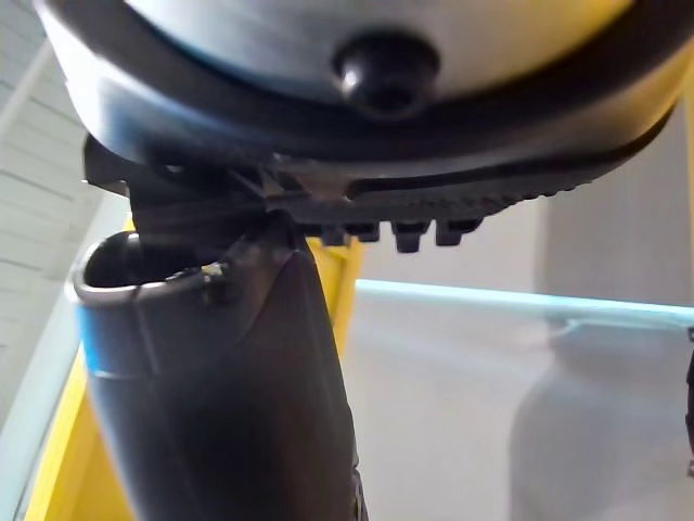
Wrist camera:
Give me the range from the camera to the spot at pixel x=375, y=199.
7.1 centimeters
What's the camera's distance to the spot at pixel x=282, y=410?
6.2 centimeters
Give the 3D distance separating the spot at pixel x=164, y=339 and the spot at pixel x=210, y=236.
2.4 centimeters
Compute the depth of the spot at pixel x=274, y=361 in camera coordinates.
6.0 centimeters
What's the range from the camera to the spot at pixel x=210, y=236?
6.5 centimeters
distance camera the spot at pixel x=164, y=339
4.8 centimeters
